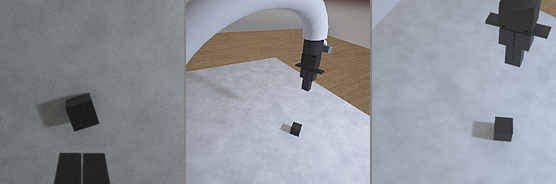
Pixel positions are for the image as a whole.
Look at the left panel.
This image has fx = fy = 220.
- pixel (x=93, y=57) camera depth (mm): 293
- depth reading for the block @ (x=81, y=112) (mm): 276
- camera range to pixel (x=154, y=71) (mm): 307
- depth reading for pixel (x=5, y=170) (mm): 327
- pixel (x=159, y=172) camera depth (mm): 353
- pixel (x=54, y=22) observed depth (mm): 276
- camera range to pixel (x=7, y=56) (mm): 282
